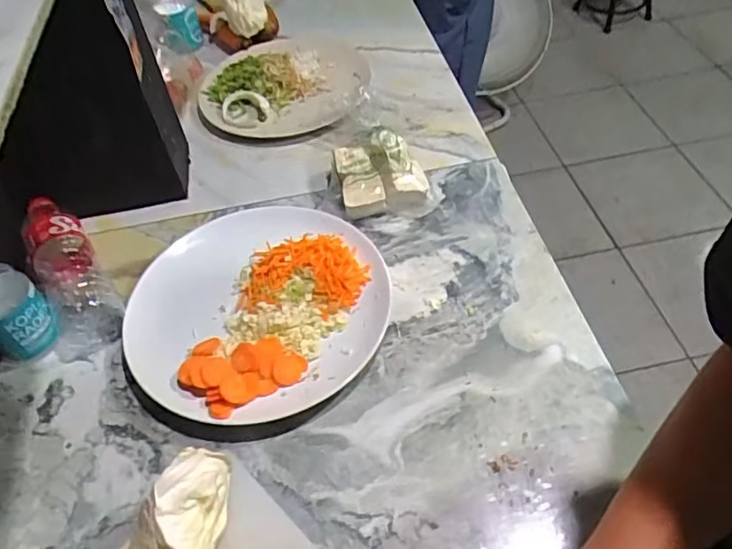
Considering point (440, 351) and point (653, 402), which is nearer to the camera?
point (440, 351)

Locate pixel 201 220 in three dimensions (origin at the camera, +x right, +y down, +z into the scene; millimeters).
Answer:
(-200, -66, 714)

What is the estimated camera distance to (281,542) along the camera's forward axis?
0.471 metres

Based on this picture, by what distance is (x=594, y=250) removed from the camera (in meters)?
1.725

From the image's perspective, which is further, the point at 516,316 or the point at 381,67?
the point at 381,67

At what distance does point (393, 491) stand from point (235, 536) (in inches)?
5.21

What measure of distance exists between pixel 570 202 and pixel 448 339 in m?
1.442

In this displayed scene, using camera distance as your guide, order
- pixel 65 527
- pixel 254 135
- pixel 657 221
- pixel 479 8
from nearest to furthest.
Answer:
1. pixel 65 527
2. pixel 254 135
3. pixel 479 8
4. pixel 657 221

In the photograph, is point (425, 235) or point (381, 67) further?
point (381, 67)

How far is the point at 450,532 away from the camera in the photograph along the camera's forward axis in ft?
1.540

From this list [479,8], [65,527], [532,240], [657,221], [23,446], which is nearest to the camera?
[65,527]

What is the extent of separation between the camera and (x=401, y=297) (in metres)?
0.619

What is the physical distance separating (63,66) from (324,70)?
0.385 metres

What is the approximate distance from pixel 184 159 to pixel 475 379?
46.7 cm

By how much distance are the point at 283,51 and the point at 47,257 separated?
1.509 ft

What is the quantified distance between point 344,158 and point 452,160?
0.142 m

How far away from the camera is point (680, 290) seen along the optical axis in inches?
61.22

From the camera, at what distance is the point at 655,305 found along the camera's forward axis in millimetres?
1536

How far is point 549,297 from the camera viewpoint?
60.6 cm

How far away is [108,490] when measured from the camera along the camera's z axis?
50.9 centimetres

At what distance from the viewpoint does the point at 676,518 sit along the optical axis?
0.344 m

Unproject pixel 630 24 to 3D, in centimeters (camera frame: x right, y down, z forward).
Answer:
(97.1, -91.8, 218.6)

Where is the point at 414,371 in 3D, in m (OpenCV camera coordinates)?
(0.046, 0.093, 0.565)
